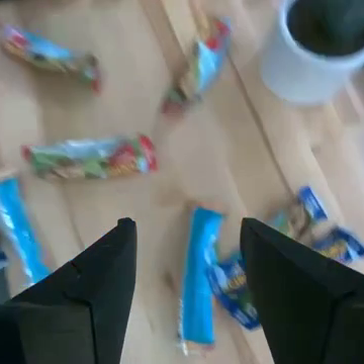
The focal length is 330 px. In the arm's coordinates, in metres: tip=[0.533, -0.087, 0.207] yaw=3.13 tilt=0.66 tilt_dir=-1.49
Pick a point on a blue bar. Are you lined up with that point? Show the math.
Blue bar: at (196, 278)
Spot straight below the gripper: (189, 265)
Gap right in the picture: about 0.006 m
Gap up in the picture: about -0.011 m
Picture right, in the arm's axes = (cos(yaw), sin(yaw)) = (cos(3.13), sin(3.13)) = (-1.000, 0.012)
Picture up, in the arm's axes = (-sin(yaw), cos(yaw)) = (-0.012, -1.000)
Move = gap right * picture right + gap up * picture up = 0.006 * (-1.000, 0.012) + (-0.011) * (-0.012, -1.000) = (-0.006, 0.011) m
Target = tip + move = (0.533, -0.087) + (-0.006, 0.011) = (0.527, -0.076) m
Length of the move = sqrt((-0.006)^2 + 0.011^2) = 0.013 m
Lined up (within 0.02 m)? 0.013 < 0.02, so yes
